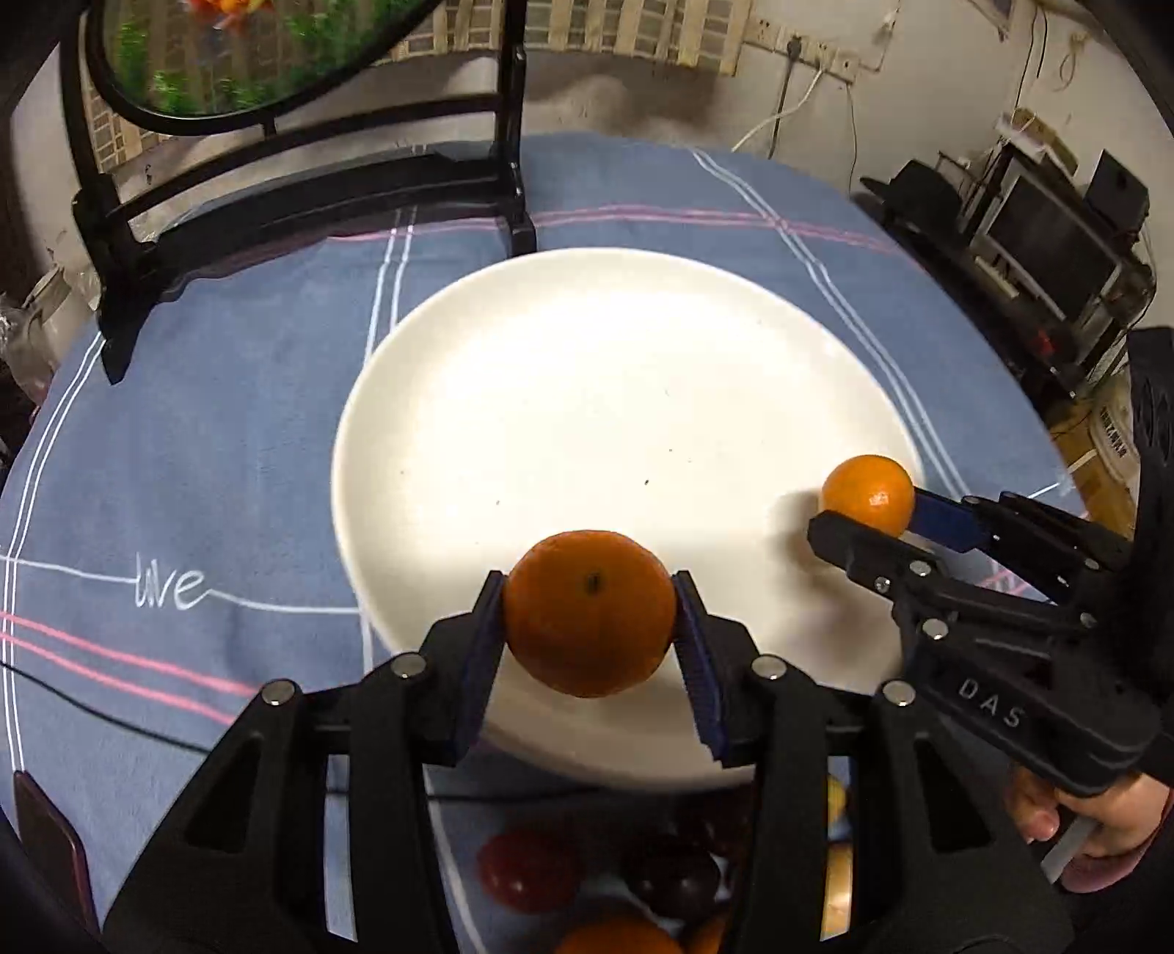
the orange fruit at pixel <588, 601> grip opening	0.04 m
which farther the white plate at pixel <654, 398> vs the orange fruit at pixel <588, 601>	the white plate
